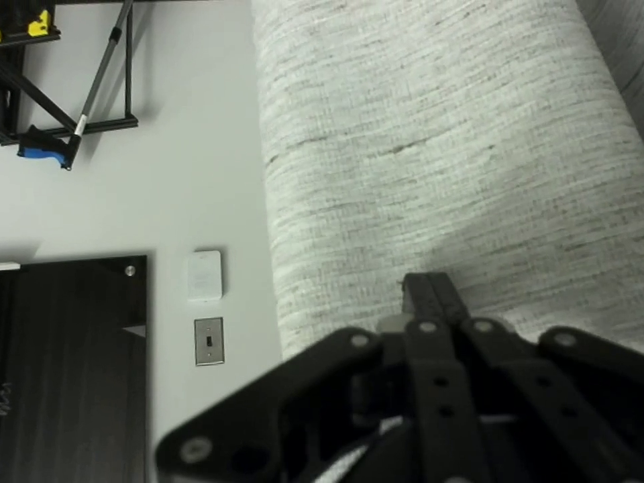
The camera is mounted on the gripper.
[request] The surface at <414, 432> and the white wall located at <190, 194>: which of them is farther from the lens?
[reply] the white wall located at <190, 194>
[request] Camera distance of the surface at <224, 76>?
[reply] about 148 cm
[request] If I drew a straight line from the white wall located at <190, 194> to the metal switch plate located at <208, 341>, how long would it be?
[reply] about 41 cm
